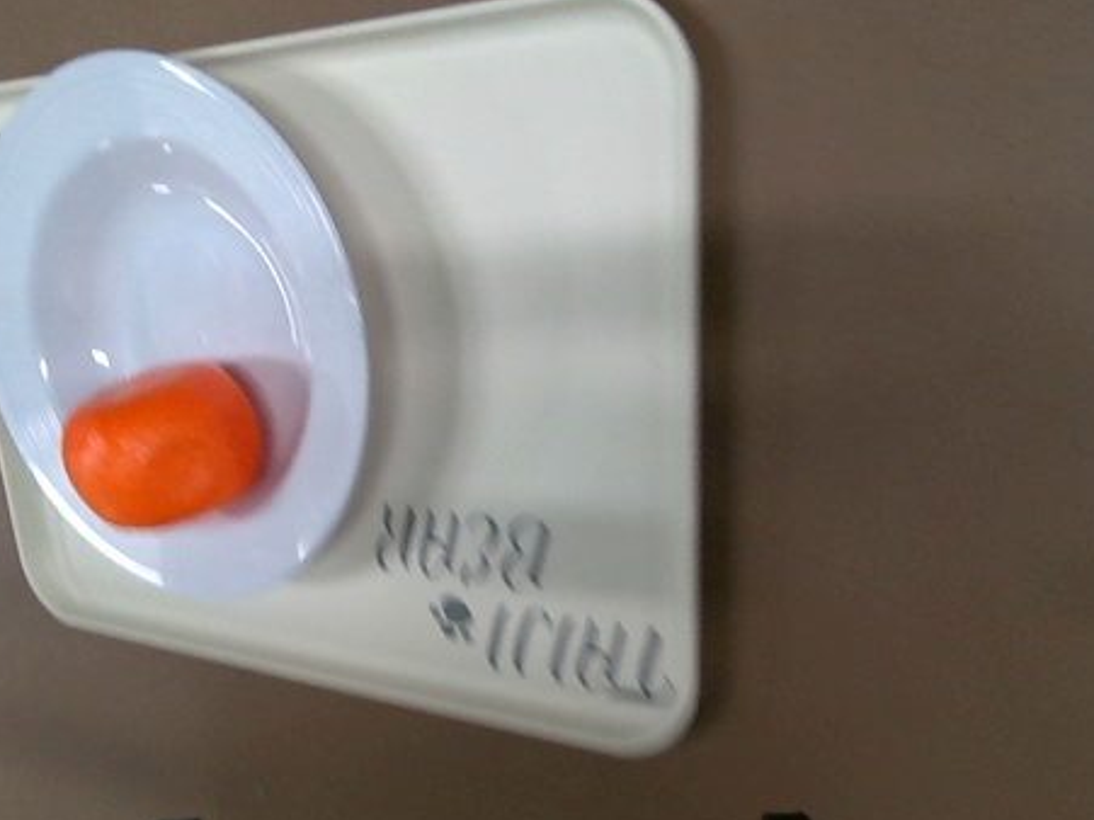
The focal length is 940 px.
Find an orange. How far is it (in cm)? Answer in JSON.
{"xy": [163, 447], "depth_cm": 35.2}
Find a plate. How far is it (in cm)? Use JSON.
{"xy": [151, 229], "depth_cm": 41.1}
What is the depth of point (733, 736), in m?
0.349
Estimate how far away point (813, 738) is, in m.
0.334
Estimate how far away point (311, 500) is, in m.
0.398
